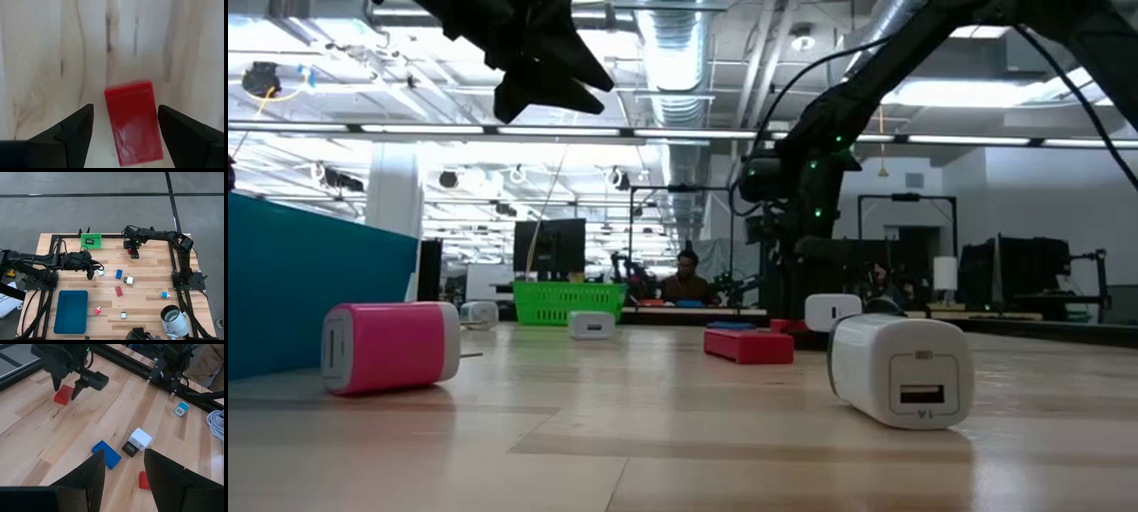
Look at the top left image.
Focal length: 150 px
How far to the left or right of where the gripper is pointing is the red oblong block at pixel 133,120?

right: 5mm

